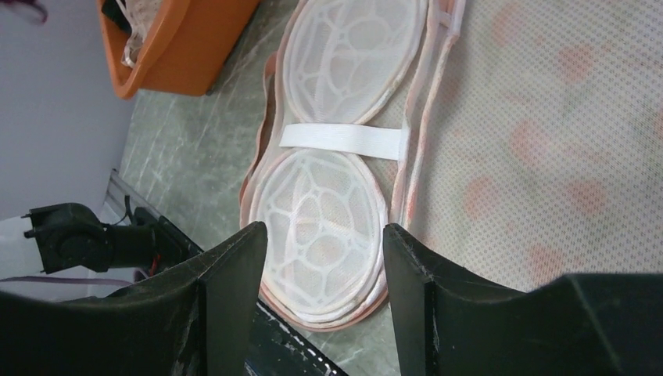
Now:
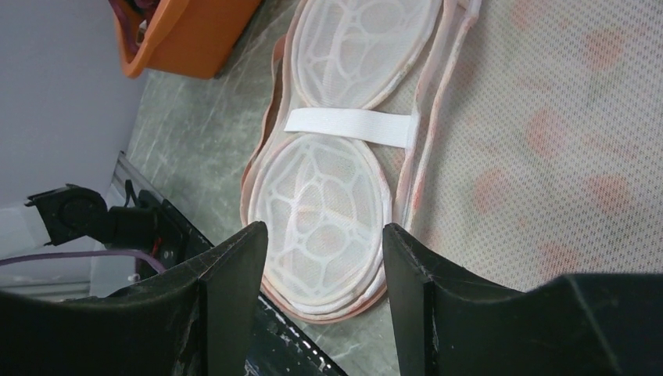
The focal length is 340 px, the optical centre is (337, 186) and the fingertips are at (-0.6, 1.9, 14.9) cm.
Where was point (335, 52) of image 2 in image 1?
[325, 68]
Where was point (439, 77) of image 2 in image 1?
[426, 92]
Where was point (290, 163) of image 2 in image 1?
[287, 177]
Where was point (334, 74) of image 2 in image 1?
[325, 90]
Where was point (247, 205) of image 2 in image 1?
[246, 220]
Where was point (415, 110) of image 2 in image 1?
[405, 124]
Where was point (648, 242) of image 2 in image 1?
[623, 240]
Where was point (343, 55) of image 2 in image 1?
[333, 71]
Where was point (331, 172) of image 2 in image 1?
[328, 185]
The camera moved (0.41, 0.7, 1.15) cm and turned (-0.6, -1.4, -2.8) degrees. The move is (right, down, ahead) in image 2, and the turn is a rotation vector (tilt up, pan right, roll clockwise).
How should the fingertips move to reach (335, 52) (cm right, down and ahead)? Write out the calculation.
In image 1: (325, 68)
Lens distortion: small
Corrected for the turn = (325, 68) rotated by (0.6, 1.4, 2.8) degrees = (339, 64)
Parallax in y = 64 - 52 = 12 px
Pixels from centre = 64 - 186 = -122 px
Depth = (focal length × move down - pixels from centre × move ahead) / parallax = (340 × 0.7 - (-122) × 1.15) / 12 = (238 - (-140.3)) / 12 = 378.3 / 12 = 31.5 cm
Right of the camera = (x - centre x) × depth / focal length = (335 - 337) × 31.5 / 340 = -0.2 cm
Down from the camera = (y - centre y) × depth / focal length = (52 - 186) × 31.5 / 340 = -12.4 cm
Offset = (right, down, depth) - fingertips = (-0.2, -12.4, 31.5) - (-0.6, 1.9, 14.9) = (0.4, -14.3, 16.6) cm
Is that point where the fingertips would close? no
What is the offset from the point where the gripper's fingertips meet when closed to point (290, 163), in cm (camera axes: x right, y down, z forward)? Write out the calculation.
In image 1: (287, 177)
Lens distortion: small
Corrected for the turn = (287, 177) rotated by (0.6, 1.4, 2.8) degrees = (296, 171)
Parallax in y = 171 - 163 = 8 px, too small to triangulate
Estimated depth ≈ 31.1 cm
Right of the camera = (x - centre x) × depth / focal length = (290 - 337) × 31.1 / 340 = -4.3 cm
Down from the camera = (y - centre y) × depth / focal length = (163 - 186) × 31.1 / 340 = -2.1 cm
Offset = (right, down, depth) - fingertips = (-4.3, -2.1, 31.1) - (-0.6, 1.9, 14.9) = (-3.7, -4.0, 16.2) cm
Is that point where the fingertips would close? no
